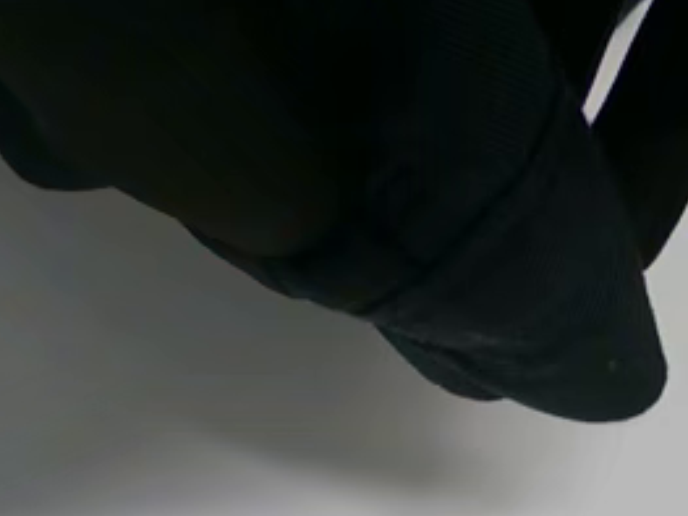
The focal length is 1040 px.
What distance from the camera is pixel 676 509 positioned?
22.1 cm

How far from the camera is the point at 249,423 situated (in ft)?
0.49

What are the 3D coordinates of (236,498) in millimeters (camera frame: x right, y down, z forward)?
(-14, 33, 143)

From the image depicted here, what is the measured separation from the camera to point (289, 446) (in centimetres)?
15.3

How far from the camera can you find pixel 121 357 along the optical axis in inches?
5.45

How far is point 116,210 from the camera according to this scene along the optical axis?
0.15 meters

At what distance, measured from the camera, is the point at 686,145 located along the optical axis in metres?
0.14

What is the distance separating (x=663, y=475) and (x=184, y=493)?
0.13m

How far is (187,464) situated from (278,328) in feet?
0.09

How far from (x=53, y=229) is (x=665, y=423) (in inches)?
5.92

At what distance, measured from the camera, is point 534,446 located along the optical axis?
0.19 metres

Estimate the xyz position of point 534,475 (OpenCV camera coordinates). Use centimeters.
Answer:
(3.6, 4.1, 19.0)

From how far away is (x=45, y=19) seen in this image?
2.77 inches

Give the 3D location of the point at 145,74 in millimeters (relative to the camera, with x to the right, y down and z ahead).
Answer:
(-13, -12, 71)

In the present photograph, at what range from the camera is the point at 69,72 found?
0.07m
